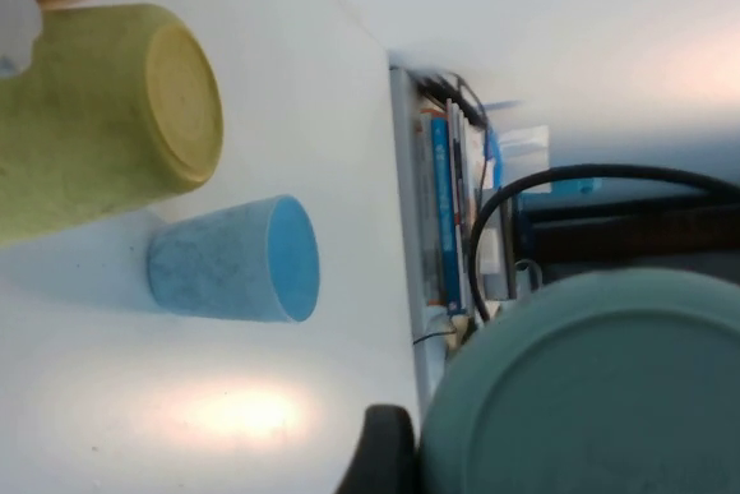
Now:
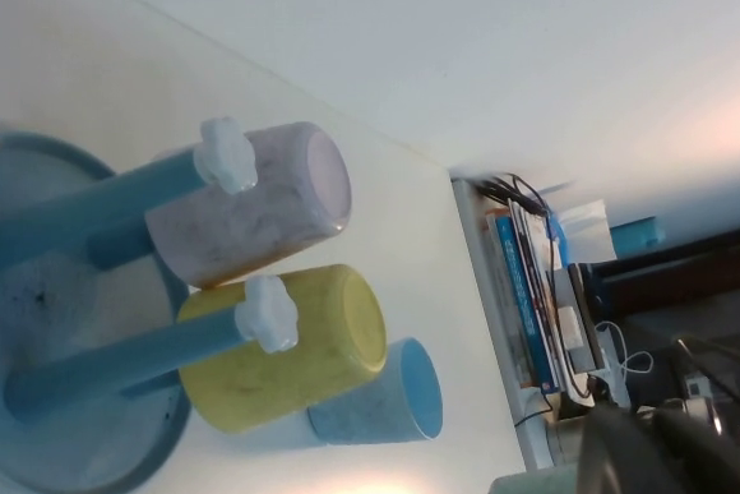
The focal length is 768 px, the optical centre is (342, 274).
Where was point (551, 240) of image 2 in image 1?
[487, 159]
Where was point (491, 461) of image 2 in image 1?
[378, 376]
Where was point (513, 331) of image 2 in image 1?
[429, 245]
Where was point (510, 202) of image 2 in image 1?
[450, 103]
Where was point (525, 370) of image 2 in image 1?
[434, 288]
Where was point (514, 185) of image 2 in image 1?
[458, 89]
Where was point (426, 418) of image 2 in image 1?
[294, 297]
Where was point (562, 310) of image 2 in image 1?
[484, 232]
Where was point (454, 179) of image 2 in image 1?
[394, 67]
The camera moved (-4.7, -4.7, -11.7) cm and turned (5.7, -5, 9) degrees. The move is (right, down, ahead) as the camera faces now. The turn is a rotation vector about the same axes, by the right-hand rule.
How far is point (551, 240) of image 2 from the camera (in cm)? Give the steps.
Same point in image 1: (487, 159)
Lens distortion: small
Corrected for the turn = (487, 159) rotated by (-5.7, 5, -9) degrees = (541, 208)
Parallax in y = 208 − 240 = -32 px
Pixels from centre = 208 − 274 = -66 px
Depth = (focal length × move down − pixels from centre × move ahead) / parallax = (768 × (-4.7) − (-66) × (-11.7)) / (-32) = (-3609.6 − 772.2) / (-32) = -4381.8 / (-32) = 136.9 cm
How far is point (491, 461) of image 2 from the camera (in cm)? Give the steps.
Same point in image 1: (378, 376)
Lens distortion: small
Corrected for the turn = (378, 376) rotated by (-5.7, 5, -9) degrees = (469, 444)
Parallax in x = 469 − 491 = -22 px
Pixels from centre = 469 − 342 = 127 px
Depth = (focal length × move right − pixels from centre × move ahead) / parallax = (768 × (-4.7) − 127 × (-11.7)) / (-22) = (-3609.6 − (-1485.9)) / (-22) = -2123.7 / (-22) = 96.5 cm
